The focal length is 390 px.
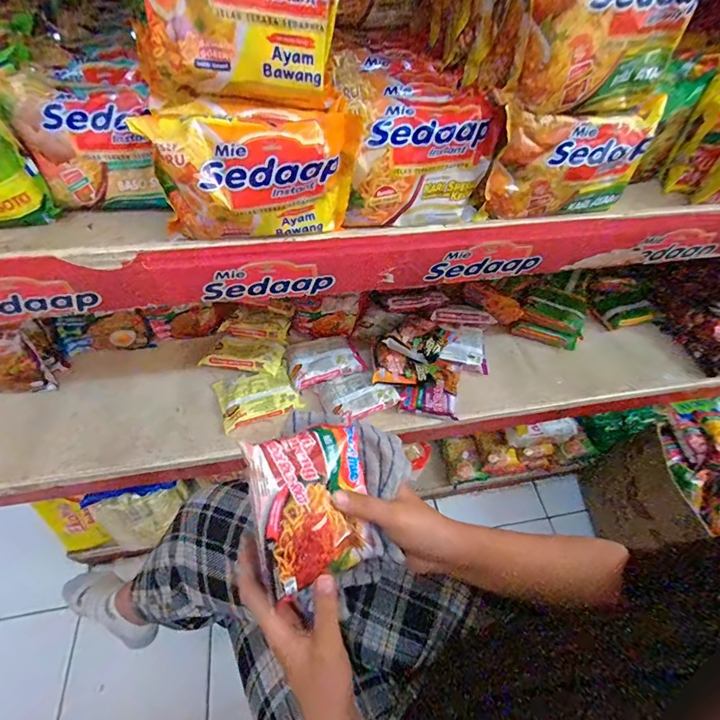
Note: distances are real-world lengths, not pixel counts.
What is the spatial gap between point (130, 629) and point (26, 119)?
75.6cm

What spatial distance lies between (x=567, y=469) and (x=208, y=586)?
99.2 centimetres

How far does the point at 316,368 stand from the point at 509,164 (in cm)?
47.0

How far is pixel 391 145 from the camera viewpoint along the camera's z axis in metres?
0.319

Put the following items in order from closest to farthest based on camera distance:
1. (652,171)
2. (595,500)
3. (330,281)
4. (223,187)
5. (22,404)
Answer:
(223,187) < (330,281) < (652,171) < (22,404) < (595,500)

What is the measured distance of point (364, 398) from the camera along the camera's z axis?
68.3 centimetres

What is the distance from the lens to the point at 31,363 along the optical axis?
2.138ft

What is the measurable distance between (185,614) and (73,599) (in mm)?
484

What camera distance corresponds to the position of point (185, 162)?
10.59 inches

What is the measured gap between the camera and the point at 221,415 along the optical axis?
69.9 cm

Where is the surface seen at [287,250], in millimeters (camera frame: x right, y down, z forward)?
(-64, -97, 346)

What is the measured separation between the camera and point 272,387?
697mm

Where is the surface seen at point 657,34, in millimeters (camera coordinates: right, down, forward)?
(221, -242, 290)

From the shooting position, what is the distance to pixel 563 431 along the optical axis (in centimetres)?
103.9

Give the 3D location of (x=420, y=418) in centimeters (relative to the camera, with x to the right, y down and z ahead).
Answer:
(10.7, 10.4, 69.3)

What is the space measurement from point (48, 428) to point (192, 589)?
0.400 metres

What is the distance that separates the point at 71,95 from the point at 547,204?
0.408 m

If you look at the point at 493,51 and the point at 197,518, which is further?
the point at 197,518

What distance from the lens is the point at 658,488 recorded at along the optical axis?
2.767 ft

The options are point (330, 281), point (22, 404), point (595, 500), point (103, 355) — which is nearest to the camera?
point (330, 281)

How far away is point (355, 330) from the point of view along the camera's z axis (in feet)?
2.583

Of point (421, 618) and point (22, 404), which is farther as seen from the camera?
point (22, 404)
